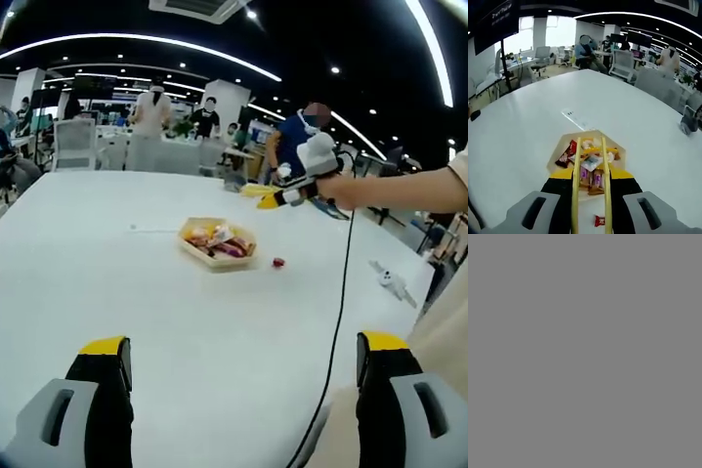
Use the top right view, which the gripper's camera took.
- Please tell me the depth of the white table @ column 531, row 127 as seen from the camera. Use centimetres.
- 36.3 cm
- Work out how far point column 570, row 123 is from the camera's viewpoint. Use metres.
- 0.391 m
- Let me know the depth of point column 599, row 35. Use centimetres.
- 486.6 cm
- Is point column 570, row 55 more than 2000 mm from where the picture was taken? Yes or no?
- Yes
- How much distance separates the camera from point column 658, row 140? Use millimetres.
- 340 mm
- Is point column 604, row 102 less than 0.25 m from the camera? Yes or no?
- No
